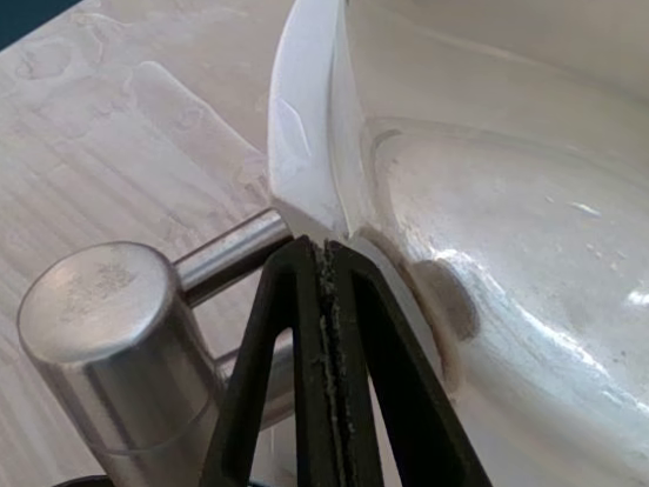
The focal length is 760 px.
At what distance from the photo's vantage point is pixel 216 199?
434 mm

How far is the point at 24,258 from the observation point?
16.12 inches

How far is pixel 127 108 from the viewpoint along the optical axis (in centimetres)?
46.3

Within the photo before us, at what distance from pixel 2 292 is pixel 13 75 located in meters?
0.15

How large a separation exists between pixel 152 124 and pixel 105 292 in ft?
1.19

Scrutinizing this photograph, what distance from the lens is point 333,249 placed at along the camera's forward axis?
118 mm

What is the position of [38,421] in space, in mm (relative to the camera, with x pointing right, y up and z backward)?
(-144, -90, -365)

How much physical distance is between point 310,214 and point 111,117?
349mm

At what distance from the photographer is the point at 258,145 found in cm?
45.2

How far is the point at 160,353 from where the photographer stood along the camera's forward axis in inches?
4.45

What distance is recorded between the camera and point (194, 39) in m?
0.49

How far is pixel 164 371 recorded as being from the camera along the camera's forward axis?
11.5 centimetres

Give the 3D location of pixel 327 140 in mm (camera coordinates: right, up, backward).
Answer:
(0, 20, -152)

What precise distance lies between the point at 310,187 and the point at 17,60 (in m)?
0.40

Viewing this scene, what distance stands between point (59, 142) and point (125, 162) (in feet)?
0.14

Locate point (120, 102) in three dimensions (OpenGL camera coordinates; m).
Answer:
(-0.127, 0.087, -0.466)

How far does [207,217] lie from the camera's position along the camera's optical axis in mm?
428
